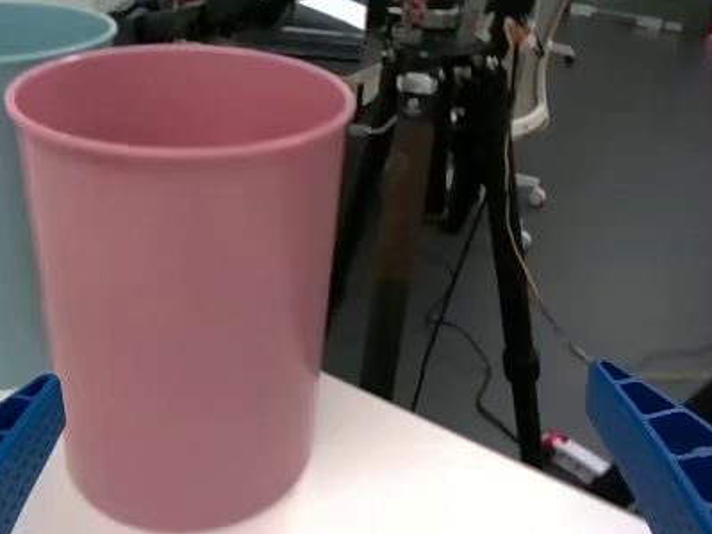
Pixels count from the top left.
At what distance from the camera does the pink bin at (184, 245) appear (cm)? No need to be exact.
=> Estimated at 29 centimeters.
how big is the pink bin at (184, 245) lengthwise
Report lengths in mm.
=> That's around 266 millimeters.
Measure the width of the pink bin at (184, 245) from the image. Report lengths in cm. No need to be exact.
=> About 14 centimeters across.
